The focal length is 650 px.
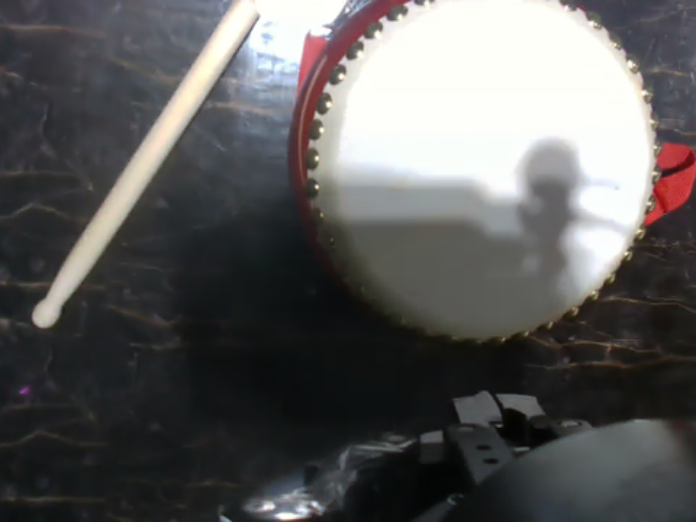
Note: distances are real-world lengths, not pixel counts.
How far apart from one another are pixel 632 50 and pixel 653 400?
0.239 meters

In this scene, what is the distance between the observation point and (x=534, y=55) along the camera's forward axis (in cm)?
28.3

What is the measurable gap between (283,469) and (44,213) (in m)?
0.221

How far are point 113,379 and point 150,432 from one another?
4.3 cm

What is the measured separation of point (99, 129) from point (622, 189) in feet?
0.939

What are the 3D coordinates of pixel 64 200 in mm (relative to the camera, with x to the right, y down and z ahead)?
(-166, -35, 395)

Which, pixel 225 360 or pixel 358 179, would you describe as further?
pixel 225 360

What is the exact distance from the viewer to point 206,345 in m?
0.423

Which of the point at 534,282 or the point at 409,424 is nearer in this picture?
the point at 534,282

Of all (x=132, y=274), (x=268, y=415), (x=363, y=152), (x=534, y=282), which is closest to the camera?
(x=363, y=152)

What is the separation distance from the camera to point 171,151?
0.391 meters

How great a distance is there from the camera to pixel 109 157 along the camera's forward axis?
39.1cm

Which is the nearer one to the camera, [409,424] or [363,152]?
[363,152]

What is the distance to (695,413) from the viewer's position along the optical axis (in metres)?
0.459

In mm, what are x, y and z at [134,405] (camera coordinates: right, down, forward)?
(-137, 93, 430)

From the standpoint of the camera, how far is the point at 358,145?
0.939ft

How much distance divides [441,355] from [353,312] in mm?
68

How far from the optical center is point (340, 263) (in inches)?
11.97

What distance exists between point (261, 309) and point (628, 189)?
22.9 centimetres

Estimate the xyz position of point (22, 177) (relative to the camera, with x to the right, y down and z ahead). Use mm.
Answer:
(-187, -48, 391)

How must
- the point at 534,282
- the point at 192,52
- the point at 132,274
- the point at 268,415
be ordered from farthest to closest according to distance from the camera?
the point at 268,415
the point at 132,274
the point at 192,52
the point at 534,282

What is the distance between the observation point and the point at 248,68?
0.382 metres

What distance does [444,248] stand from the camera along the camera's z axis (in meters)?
0.300
